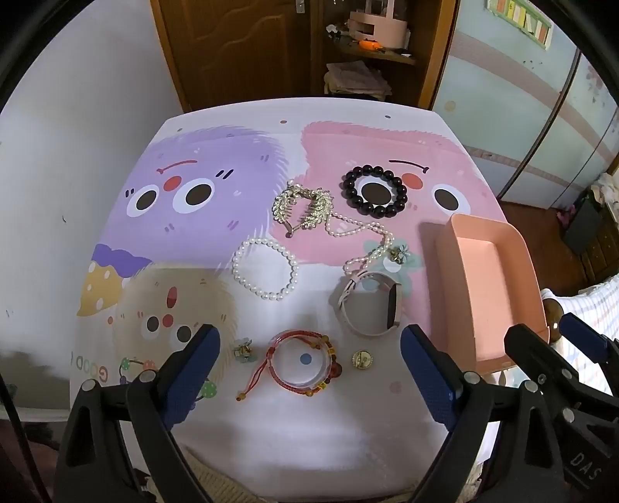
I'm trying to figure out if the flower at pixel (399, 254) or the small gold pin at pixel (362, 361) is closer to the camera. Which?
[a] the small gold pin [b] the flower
[a]
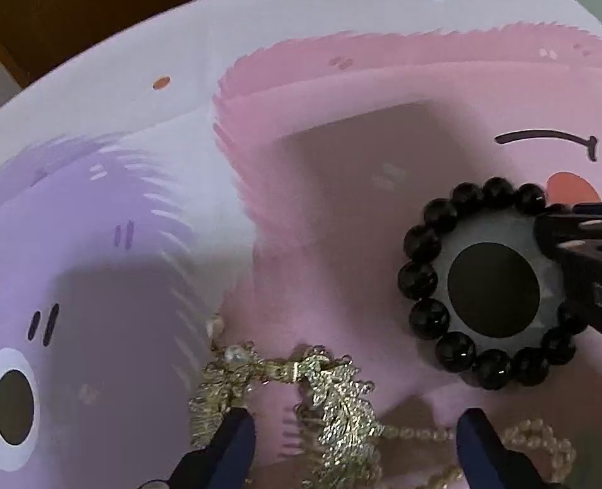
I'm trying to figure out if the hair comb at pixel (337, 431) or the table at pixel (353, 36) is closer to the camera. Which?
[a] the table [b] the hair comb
[b]
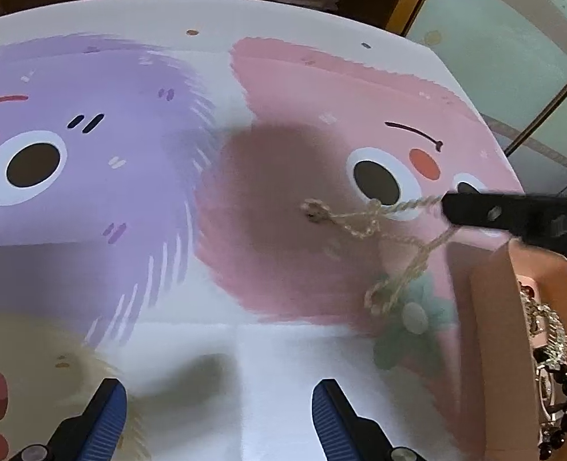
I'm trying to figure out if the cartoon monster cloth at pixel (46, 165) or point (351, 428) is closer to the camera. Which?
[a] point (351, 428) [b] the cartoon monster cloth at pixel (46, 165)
[a]
